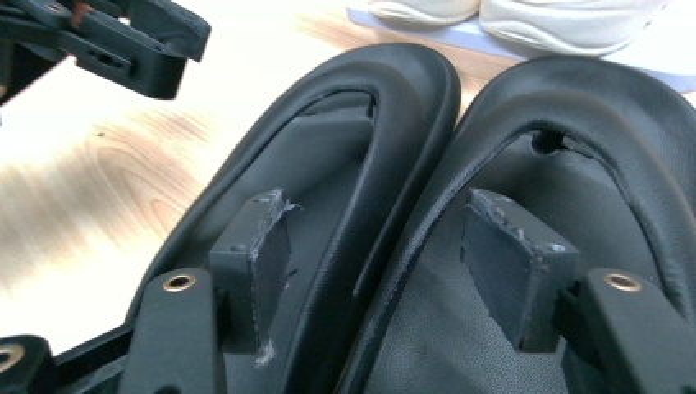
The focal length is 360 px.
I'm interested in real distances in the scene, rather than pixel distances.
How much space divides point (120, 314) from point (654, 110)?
284 millimetres

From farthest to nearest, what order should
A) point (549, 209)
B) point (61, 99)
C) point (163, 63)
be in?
point (61, 99), point (163, 63), point (549, 209)

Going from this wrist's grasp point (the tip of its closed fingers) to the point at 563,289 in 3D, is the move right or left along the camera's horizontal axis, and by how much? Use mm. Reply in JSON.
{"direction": "right", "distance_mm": 34}

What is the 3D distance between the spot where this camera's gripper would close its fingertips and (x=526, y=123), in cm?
6.5

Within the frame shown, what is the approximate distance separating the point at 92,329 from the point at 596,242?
0.801ft

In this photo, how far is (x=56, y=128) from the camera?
1.011 feet

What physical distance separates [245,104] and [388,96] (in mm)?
151

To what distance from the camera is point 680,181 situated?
147 millimetres

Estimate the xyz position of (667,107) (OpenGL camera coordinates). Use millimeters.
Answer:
(141, 39, -156)

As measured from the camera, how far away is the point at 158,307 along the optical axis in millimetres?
62

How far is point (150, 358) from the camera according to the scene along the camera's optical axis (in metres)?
0.051

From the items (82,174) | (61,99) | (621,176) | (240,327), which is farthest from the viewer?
(61,99)

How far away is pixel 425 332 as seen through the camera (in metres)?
0.138

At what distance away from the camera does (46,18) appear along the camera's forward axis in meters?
0.145

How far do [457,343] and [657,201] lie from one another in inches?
3.11

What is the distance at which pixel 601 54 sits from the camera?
7.41 inches

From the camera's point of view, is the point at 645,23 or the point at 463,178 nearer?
the point at 463,178

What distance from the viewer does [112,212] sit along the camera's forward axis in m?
0.238

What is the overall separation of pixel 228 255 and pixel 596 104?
0.129 meters

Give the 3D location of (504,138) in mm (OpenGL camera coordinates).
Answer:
(57, 21, -128)

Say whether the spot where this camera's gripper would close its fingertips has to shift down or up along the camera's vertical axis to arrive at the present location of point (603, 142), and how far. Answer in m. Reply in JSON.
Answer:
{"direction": "up", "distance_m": 0.024}

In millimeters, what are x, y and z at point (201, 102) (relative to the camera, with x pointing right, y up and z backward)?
(-114, 73, -277)

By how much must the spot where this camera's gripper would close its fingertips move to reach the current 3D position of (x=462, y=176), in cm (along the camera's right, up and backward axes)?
(2.9, 1.3, -0.4)

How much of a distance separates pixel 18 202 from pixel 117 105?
104mm

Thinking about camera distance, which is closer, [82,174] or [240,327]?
[240,327]

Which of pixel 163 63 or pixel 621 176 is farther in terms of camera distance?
pixel 163 63

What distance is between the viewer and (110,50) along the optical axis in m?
0.165
